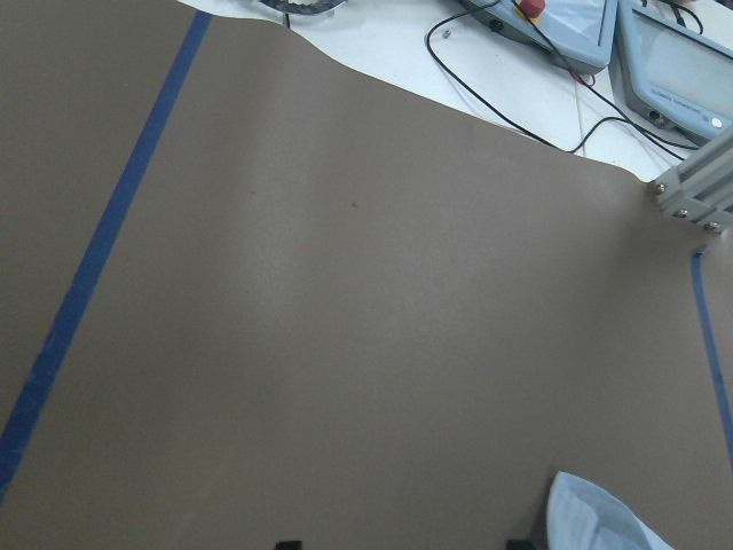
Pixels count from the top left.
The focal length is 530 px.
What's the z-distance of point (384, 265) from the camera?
311 millimeters.

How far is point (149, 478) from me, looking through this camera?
219 millimeters.

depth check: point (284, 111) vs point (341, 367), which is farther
Point (284, 111).

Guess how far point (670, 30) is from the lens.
786 millimeters.

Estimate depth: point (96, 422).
221 millimeters.

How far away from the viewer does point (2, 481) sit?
201 millimeters.

